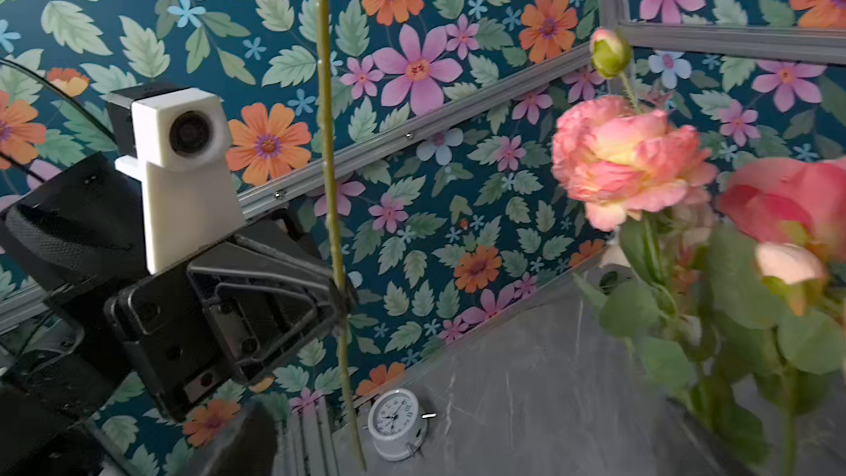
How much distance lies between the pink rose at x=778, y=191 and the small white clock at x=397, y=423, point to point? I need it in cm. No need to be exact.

Estimated: 59 centimetres.

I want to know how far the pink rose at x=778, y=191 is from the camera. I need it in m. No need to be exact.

The camera is 0.26 metres from the pink rose at x=778, y=191.

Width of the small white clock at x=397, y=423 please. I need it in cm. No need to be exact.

Close to 8 centimetres.

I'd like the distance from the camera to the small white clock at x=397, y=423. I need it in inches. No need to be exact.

Its depth is about 26 inches.

